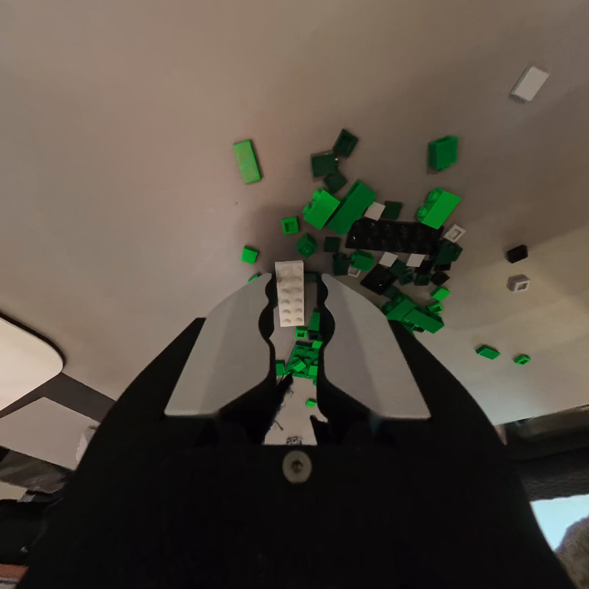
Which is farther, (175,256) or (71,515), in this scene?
(175,256)

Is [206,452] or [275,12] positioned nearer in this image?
[206,452]

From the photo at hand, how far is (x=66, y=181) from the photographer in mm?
116

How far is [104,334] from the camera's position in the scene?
176 mm

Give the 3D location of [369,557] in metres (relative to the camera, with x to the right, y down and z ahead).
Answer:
(0.012, 0.041, 0.039)

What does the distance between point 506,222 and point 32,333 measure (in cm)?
30.7

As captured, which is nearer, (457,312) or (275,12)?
(275,12)

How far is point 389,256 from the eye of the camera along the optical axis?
0.448 ft

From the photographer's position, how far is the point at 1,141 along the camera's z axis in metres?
0.106

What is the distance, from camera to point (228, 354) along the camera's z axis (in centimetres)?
7.9

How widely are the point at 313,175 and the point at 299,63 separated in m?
0.038

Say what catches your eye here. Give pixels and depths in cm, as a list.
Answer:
- long black plate [393, 237]: 12.9 cm
- worktop [143, 159]: 11.1 cm
- white studded brick [289, 298]: 15.3 cm

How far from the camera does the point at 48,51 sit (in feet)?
0.293

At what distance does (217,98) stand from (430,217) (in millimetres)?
106

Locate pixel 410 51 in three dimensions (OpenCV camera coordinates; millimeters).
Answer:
(42, -89, 90)

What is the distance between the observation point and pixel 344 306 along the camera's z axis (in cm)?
10.2

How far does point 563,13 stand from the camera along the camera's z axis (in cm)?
8.4

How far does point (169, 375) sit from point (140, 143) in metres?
0.100
